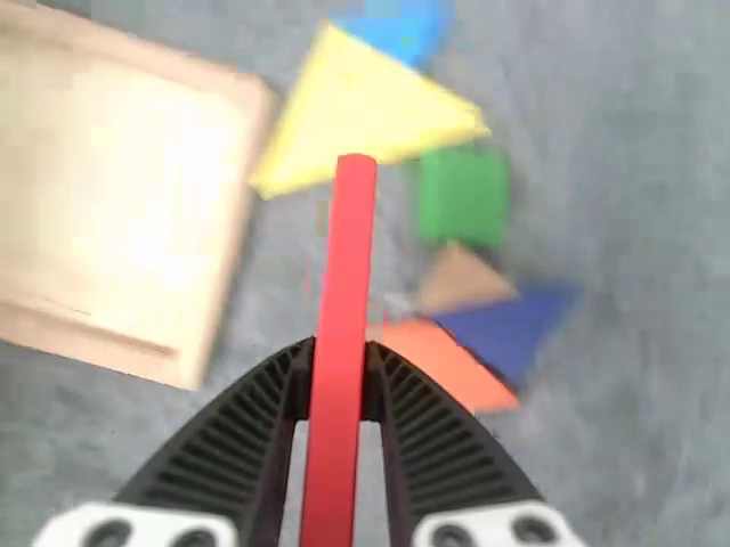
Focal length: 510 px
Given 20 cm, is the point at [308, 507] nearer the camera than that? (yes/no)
Yes.
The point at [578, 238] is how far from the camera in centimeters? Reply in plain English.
Approximately 21.9 cm.
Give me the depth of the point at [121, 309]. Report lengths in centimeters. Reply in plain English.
Its depth is about 20.3 cm.
